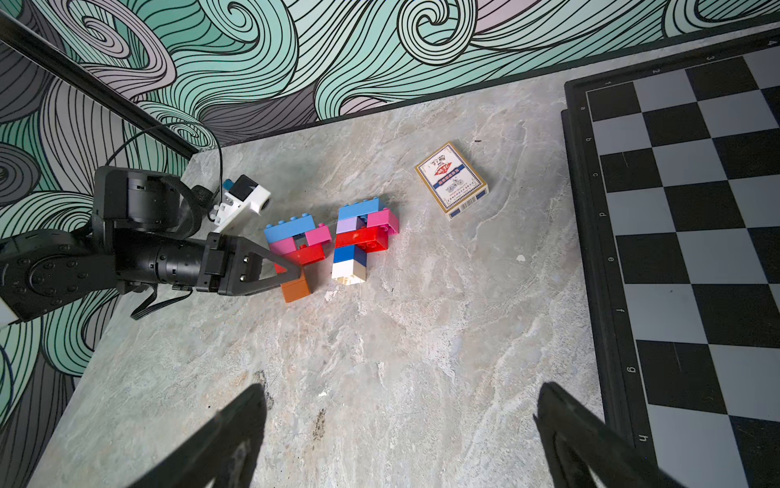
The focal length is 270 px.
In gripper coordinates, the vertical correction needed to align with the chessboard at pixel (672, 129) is 62 mm up.
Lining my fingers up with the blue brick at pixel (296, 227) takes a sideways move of 145 mm to the left.
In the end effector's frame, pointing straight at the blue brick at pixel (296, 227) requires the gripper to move down.
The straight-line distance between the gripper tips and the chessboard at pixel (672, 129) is 323 mm.
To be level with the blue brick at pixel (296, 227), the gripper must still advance 289 mm.
